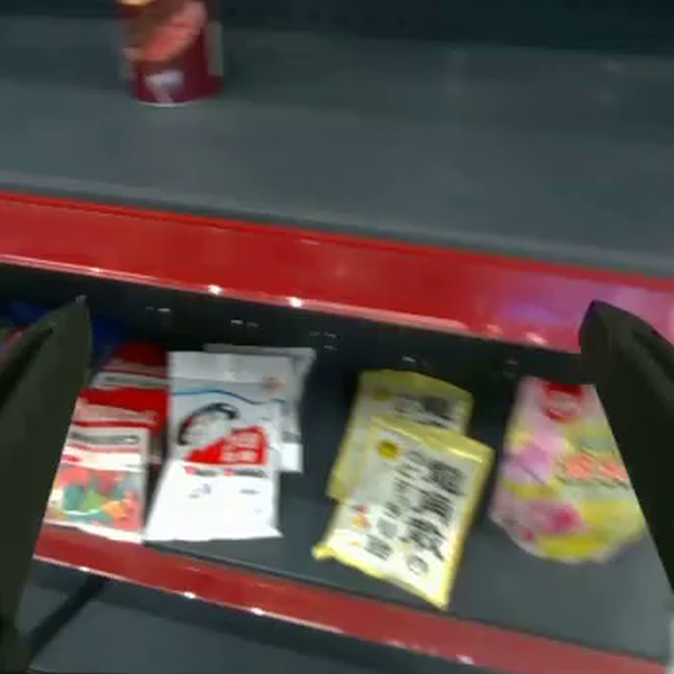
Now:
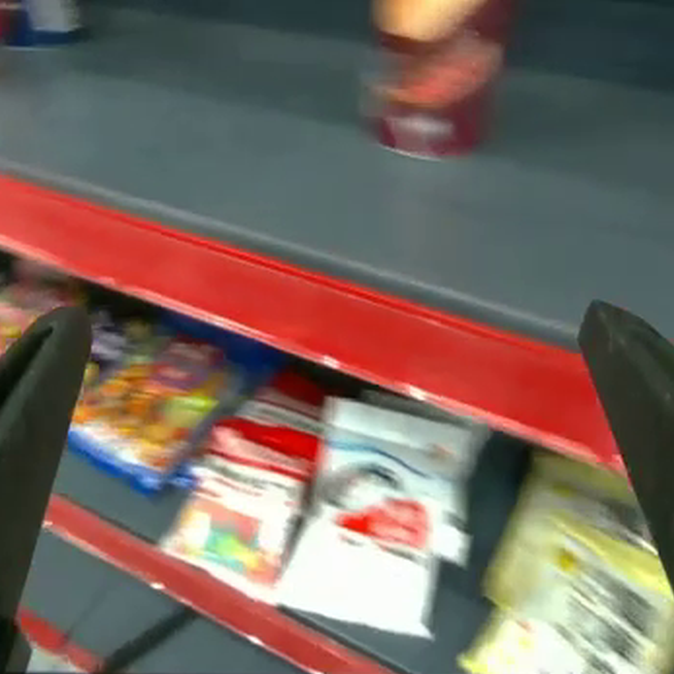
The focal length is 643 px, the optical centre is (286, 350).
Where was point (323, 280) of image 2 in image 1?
[83, 207]
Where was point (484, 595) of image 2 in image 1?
[328, 494]
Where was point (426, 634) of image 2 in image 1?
[275, 533]
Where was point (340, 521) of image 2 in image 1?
[192, 457]
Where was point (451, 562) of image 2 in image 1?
[291, 471]
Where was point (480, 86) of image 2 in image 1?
[196, 38]
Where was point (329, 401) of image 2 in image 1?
[170, 356]
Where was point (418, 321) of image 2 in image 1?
[162, 226]
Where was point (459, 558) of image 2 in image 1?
[297, 466]
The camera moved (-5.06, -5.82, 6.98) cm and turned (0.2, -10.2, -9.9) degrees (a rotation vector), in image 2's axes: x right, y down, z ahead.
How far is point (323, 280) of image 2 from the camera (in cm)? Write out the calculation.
Same point in image 1: (83, 207)
Lens distortion: small
Corrected for the turn = (83, 207) rotated by (-0.2, 10.2, 9.9) degrees = (229, 192)
Parallax in x = 229 - 323 = -94 px
Pixels from centre = 229 - 286 = -57 px
Depth = (focal length × move right - pixels from centre × move ahead) / parallax = (643 × (-5.06) - (-57) × 6.98) / (-94) = (-3253.58 - (-397.86)) / (-94) = -2855.72 / (-94) = 30.4 cm
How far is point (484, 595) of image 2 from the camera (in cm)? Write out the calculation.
Same point in image 1: (328, 494)
Lens distortion: small
Corrected for the turn = (328, 494) rotated by (-0.2, 10.2, 9.9) degrees = (418, 515)
Parallax in y = 515 - 595 = -80 px
Pixels from centre = 515 - 350 = 165 px
Depth = (focal length × move down - pixels from centre × move ahead) / parallax = (643 × (-5.82) - 165 × 6.98) / (-80) = (-3742.26 - 1151.7) / (-80) = -4893.96 / (-80) = 61.2 cm
